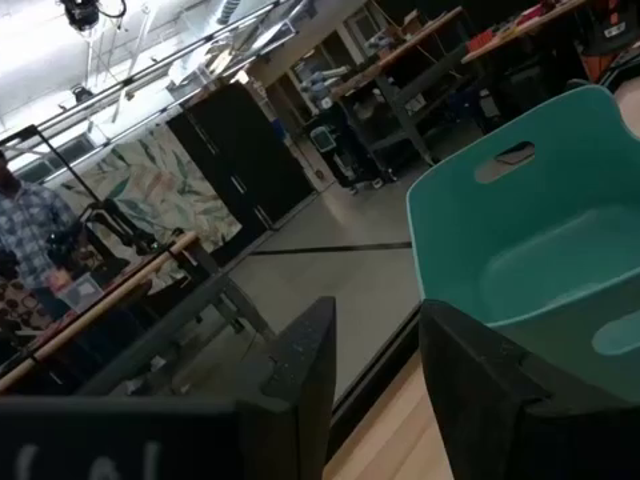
> Is the spot at (42, 54) farther from the camera than the spot at (430, 291)?
Yes.
> Is the spot at (368, 116) farther from the camera than the spot at (172, 366)?
Yes.
> Is the spot at (398, 132) farther from the camera than the spot at (190, 58)?
No.
> For this image, determine the depth of the spot at (434, 82). In m, please. Tell me briefly.
3.73m from the camera.
> The spot at (42, 54) from the spot at (172, 366), distance? In m, please. Tell me briefly.
roughly 3.07m
> distance the spot at (434, 82) and the spot at (368, 116)
In m, please. Answer in a sentence.
The distance is about 0.66m.
